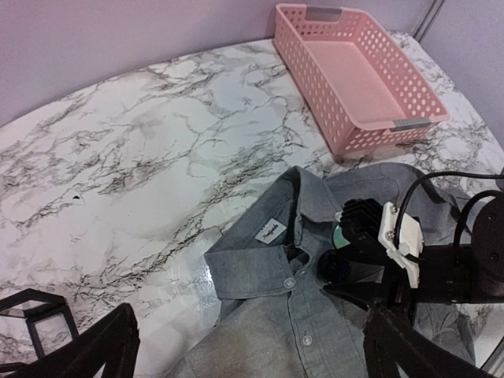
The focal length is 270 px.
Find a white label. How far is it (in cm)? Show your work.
Location: (272, 230)
Edge pixels: (262, 241), (279, 222)
Apparent size = √((279 - 262)² + (241 - 222)²) = 25 px
Physical size ≈ 3.0 cm
Distance = focal length · physical size / apparent size = 270 · 3.0 / 25 = 32.4 cm
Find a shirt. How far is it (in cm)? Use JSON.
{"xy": [280, 328], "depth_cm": 24.4}
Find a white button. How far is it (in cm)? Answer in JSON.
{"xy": [289, 283], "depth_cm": 24.0}
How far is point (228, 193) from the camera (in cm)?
33.0
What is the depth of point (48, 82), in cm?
33.9
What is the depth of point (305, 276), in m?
0.29
